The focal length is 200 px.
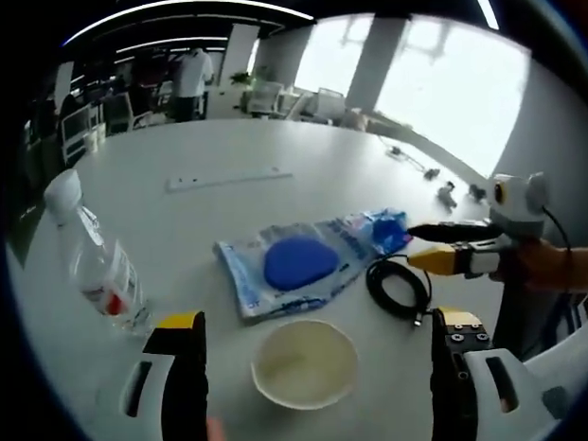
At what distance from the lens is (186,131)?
63.8 centimetres

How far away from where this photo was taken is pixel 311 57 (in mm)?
3082

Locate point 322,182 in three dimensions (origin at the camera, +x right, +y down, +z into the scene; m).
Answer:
(0.070, -0.095, 0.490)

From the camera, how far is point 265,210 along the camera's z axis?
358 mm

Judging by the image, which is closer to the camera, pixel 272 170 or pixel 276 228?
pixel 276 228

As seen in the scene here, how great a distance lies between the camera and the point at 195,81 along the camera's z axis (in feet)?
5.897

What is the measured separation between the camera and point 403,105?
6.436 feet

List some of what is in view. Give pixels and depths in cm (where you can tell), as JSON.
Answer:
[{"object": "coiled black cable", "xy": [398, 289]}, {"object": "white table", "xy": [276, 145], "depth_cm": 64.2}, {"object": "blue packet", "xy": [383, 229], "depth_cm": 35.5}, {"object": "blue disc", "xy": [294, 265], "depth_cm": 26.1}, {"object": "clear water bottle", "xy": [99, 265]}, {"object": "white paper cup", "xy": [304, 365], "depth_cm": 16.8}]

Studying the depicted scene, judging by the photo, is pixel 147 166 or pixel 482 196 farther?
pixel 482 196

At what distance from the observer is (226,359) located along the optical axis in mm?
159

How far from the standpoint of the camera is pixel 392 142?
4.389 feet

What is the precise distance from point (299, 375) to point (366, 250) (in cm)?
20.7

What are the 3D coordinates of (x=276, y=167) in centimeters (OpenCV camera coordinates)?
(-4.5, -13.4, 50.2)

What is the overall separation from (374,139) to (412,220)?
0.947 m

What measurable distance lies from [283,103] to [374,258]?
3.173 metres

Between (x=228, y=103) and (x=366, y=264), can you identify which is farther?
(x=228, y=103)

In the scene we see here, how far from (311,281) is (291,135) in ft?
2.183

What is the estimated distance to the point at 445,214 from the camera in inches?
21.55
